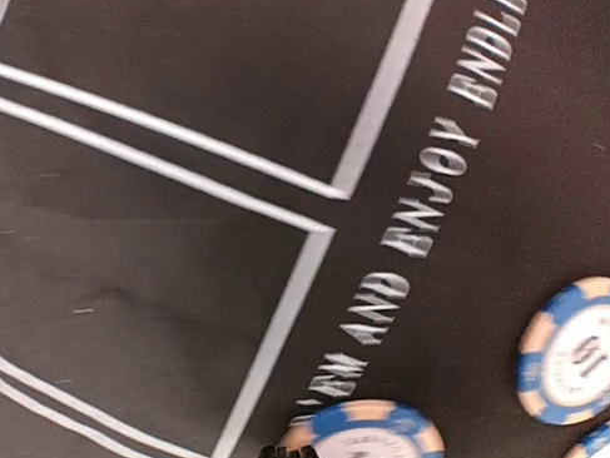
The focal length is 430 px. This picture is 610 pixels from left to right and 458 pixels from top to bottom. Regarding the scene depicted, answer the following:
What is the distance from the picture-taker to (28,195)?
86mm

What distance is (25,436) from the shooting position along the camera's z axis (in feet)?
0.329

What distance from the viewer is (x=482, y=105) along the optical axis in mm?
79

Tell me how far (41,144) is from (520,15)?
0.357 ft

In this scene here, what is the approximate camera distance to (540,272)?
0.085 m

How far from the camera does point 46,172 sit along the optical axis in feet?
0.278

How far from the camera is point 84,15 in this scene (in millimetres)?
78

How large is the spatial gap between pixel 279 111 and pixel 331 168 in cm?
1.5

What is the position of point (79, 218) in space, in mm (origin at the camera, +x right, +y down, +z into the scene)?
(-50, -3, 87)

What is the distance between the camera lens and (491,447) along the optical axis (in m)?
0.094

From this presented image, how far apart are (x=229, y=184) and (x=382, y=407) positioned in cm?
6.0

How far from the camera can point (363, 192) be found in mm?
83

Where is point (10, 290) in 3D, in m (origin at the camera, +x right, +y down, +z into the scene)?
(-0.076, 0.015, 0.091)

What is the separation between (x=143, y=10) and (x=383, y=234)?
6.9cm

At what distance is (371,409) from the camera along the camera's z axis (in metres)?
0.091

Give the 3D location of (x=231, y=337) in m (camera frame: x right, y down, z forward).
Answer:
(-0.016, 0.024, 0.090)

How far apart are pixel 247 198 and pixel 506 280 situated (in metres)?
0.058

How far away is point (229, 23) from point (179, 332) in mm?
67
